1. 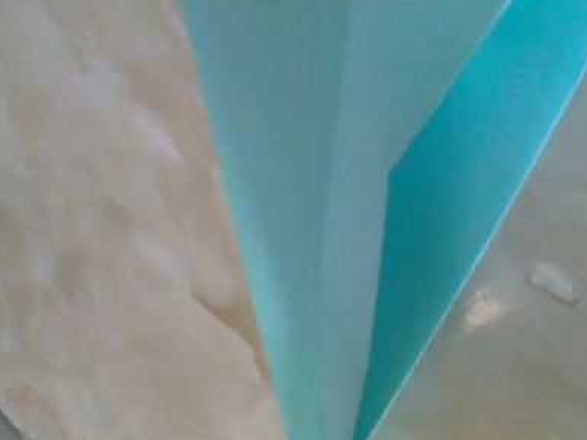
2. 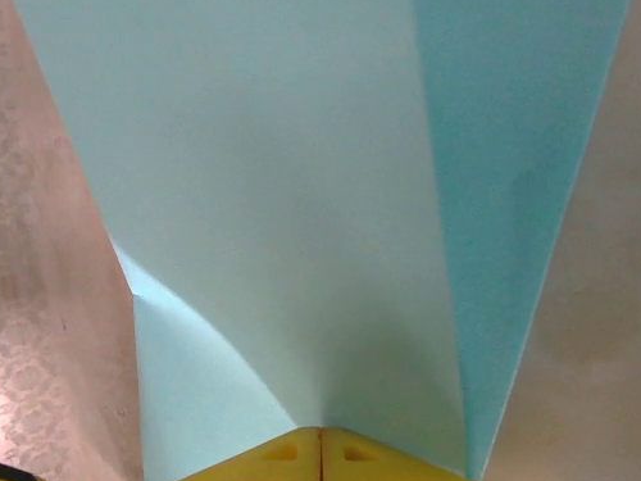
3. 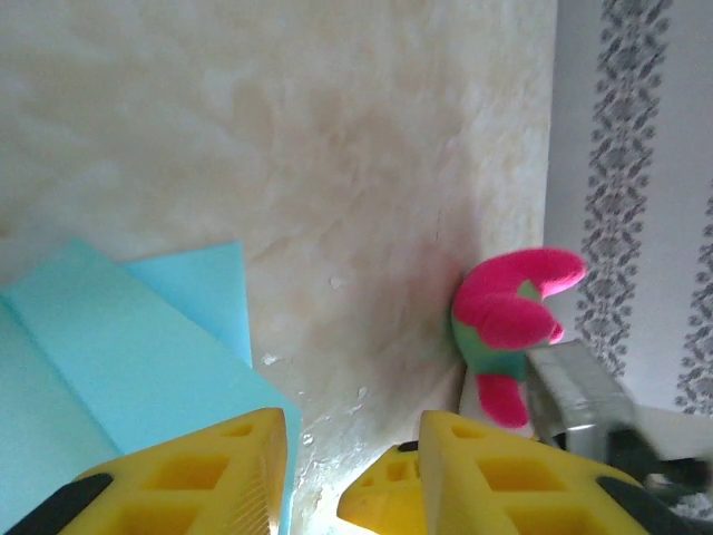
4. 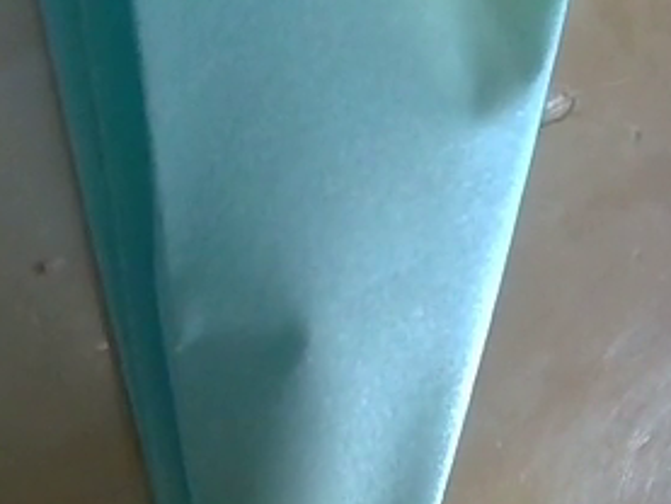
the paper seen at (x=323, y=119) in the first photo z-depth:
3.8 inches
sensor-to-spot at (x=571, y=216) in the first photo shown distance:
2.9 inches
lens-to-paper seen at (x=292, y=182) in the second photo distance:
3.4 inches
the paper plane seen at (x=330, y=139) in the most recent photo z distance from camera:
3.1 inches
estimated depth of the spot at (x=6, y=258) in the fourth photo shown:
2.7 inches
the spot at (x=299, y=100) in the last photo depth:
3.0 inches
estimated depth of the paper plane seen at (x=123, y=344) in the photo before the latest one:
5.2 inches
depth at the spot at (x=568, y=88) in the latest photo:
3.8 inches
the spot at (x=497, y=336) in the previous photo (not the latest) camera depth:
11.4 inches
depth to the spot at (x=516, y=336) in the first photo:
3.2 inches
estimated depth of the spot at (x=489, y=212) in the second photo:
2.5 inches
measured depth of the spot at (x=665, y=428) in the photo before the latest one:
5.3 inches
